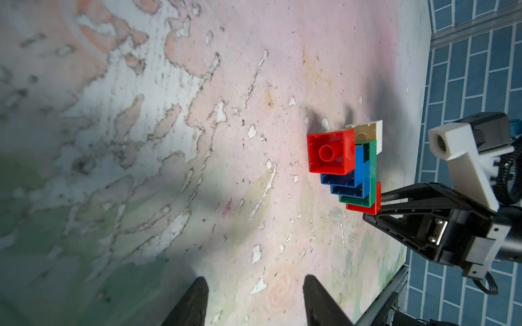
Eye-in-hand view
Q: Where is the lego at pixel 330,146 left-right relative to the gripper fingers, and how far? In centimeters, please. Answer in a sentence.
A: To line the gripper up with the lego at pixel 330,146, it needs to move 5.8 centimeters to the right.
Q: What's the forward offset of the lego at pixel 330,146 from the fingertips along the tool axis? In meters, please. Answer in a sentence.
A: In the pointing direction, the distance still to close between the jaws and the lego at pixel 330,146 is 0.071 meters.
